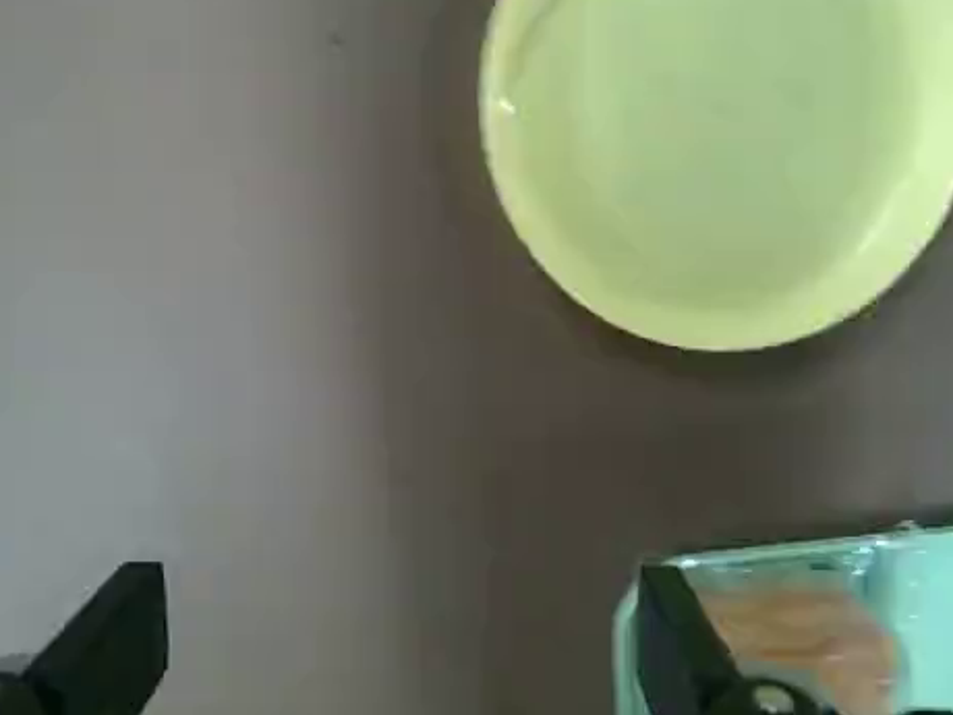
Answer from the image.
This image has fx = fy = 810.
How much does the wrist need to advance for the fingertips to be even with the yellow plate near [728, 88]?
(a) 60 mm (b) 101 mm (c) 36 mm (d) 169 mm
(d) 169 mm
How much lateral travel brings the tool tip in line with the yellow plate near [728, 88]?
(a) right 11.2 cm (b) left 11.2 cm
(a) right 11.2 cm
